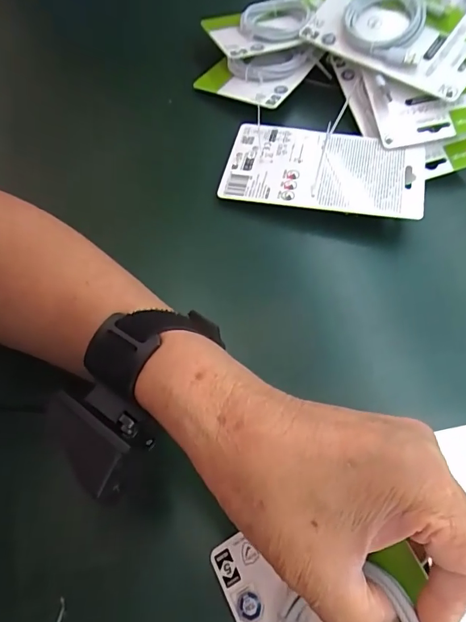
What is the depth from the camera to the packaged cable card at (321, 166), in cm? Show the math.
Opposite edges: (227, 160), (424, 184)
Real size across the view ≈ 17.8 cm
Size in the image = √((424 - 227)² + (184 - 160)²) = 198 px
Focal length ≈ 450 px
Distance from the camera = focal length × real size / size in the image = 450 × 17.8 / 198 = 40.5 cm
